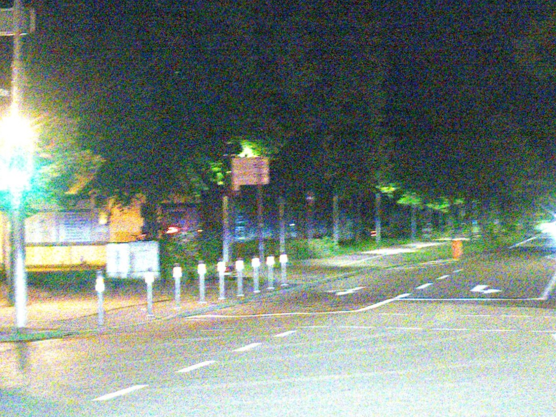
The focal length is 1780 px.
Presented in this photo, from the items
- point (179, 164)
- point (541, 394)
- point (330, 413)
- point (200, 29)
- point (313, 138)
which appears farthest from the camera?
point (313, 138)

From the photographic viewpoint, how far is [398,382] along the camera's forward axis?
58.1 feet

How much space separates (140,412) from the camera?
581 inches

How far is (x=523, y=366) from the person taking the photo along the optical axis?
19944 millimetres

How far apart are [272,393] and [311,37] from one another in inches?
1561

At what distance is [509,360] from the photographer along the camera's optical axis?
68.2ft

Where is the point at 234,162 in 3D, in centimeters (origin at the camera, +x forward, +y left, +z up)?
(5335, 129, 138)

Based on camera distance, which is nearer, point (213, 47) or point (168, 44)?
point (168, 44)

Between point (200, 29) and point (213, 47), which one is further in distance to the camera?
point (213, 47)

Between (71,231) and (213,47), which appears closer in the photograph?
(213,47)

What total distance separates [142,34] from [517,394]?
123 feet

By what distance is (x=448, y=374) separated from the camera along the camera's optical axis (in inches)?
733

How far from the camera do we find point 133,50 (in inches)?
2074

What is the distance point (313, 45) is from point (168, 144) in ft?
30.7

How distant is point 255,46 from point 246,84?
13.4 feet

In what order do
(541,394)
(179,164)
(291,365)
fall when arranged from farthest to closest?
(179,164), (291,365), (541,394)

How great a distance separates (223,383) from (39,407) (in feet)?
8.09

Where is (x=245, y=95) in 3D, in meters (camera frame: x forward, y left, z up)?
(56.05, 1.01, 3.54)

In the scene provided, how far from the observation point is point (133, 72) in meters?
52.8

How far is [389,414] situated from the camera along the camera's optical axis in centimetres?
1476

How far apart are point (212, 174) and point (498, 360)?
38497mm

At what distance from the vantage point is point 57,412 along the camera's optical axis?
14.9 meters

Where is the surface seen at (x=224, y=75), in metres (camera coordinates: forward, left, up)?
(56.46, 1.69, 4.18)
